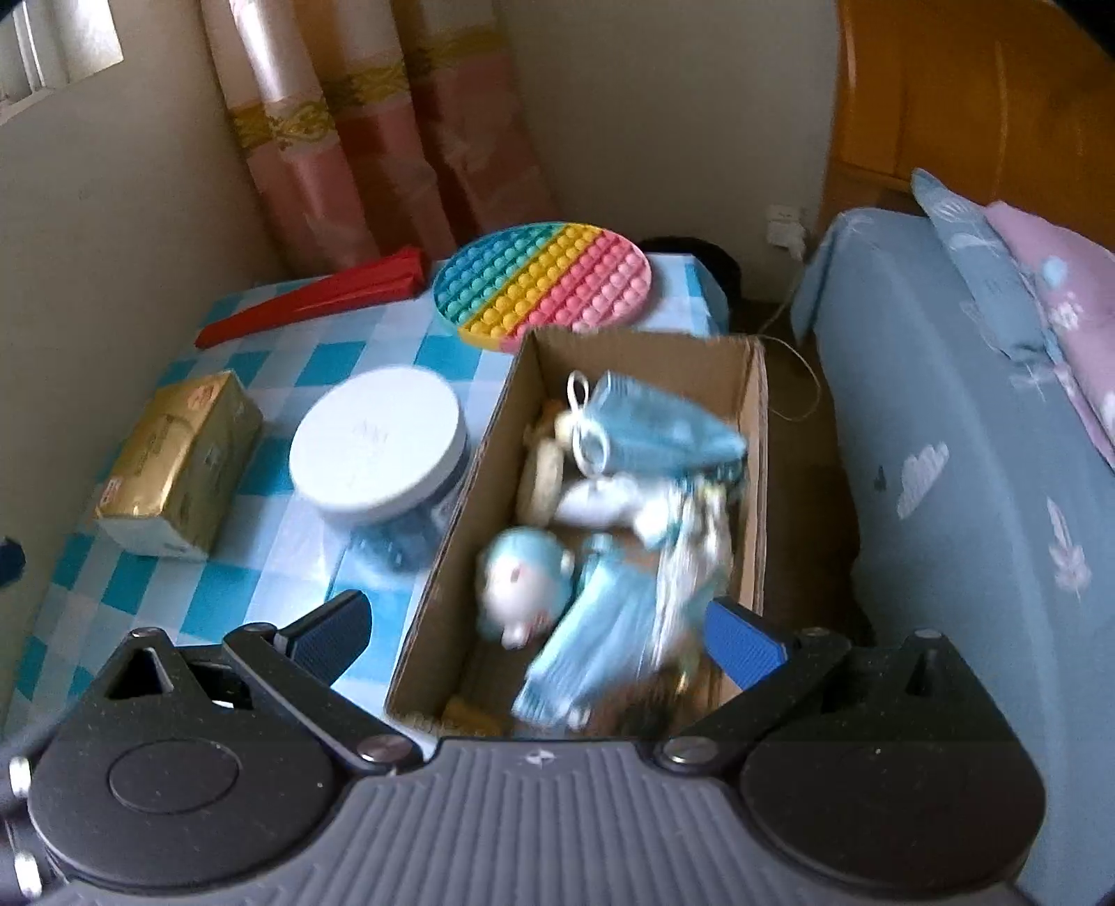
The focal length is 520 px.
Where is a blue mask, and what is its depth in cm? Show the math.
Location: (636, 429)
Edge pixels: (656, 475), (657, 390)
Size in pixels = √((657 - 656)² + (475 - 390)²) = 85 px
Real size ≈ 4.2 cm
Depth = focal length × real size / size in pixels = 520 × 4.2 / 85 = 25.7 cm
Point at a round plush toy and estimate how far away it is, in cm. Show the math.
Location: (524, 567)
Edge pixels: (526, 527), (526, 643)
Size in pixels = 643 - 527 = 116 px
Real size ≈ 5.4 cm
Depth = focal length × real size / size in pixels = 520 × 5.4 / 116 = 24.2 cm
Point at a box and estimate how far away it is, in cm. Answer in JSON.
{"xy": [175, 473], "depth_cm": 28.2}
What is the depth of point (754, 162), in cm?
89.9
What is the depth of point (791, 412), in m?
1.028
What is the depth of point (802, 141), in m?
0.822
